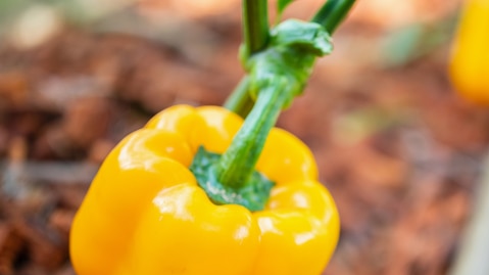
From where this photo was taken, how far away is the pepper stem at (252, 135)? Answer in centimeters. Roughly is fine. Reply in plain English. Roughly 32 cm from the viewpoint.
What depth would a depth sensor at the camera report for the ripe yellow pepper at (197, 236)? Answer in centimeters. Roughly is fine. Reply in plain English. That's 30 cm.
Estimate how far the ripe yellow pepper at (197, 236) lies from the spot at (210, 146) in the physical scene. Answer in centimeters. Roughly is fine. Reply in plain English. About 5 cm.
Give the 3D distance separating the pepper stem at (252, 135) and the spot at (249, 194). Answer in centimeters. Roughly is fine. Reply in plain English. 2 cm
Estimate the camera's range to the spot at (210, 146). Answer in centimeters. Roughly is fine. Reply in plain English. I'd say 34 cm.
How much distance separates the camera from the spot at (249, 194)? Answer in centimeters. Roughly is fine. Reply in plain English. 33 cm, roughly.
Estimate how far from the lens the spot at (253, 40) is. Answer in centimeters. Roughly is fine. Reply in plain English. Roughly 33 cm.
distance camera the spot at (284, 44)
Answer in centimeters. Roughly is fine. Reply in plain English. About 33 cm.
